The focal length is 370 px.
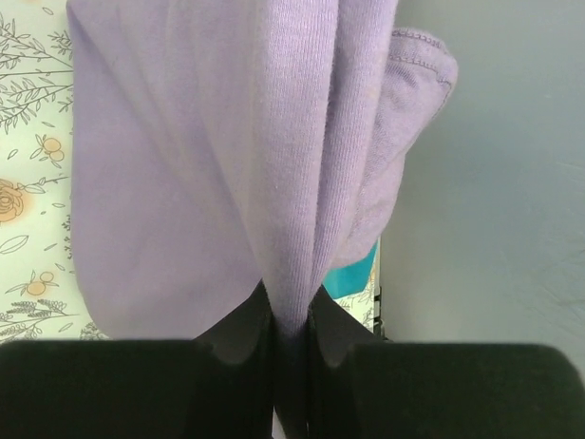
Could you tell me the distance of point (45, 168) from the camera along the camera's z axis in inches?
10.37

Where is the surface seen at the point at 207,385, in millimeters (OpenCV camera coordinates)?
(-8, 16, 37)

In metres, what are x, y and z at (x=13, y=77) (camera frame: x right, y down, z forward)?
(-0.184, -0.093, 0.246)

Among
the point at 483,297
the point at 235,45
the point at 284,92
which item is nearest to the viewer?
the point at 284,92

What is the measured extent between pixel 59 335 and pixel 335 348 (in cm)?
29.7

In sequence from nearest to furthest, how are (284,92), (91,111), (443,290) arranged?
(284,92), (91,111), (443,290)

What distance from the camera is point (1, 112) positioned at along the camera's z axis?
246 mm

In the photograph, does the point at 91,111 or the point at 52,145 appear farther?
the point at 52,145

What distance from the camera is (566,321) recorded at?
0.947 ft

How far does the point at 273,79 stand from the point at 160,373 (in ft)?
0.213

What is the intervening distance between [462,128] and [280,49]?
1.011ft

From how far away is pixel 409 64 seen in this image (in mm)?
131

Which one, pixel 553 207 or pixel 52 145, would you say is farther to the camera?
pixel 553 207

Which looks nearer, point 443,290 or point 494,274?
point 494,274

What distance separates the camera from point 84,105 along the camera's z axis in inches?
9.50

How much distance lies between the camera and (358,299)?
0.426 meters

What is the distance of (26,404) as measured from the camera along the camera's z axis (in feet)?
0.099

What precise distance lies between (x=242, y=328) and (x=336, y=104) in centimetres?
5.7

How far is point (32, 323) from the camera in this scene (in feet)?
0.915

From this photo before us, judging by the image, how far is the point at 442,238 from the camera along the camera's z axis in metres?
0.383

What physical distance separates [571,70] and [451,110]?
99 millimetres

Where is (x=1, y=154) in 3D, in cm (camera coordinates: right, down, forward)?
(-19.6, -4.4, 25.1)

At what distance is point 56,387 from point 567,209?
1.090 feet
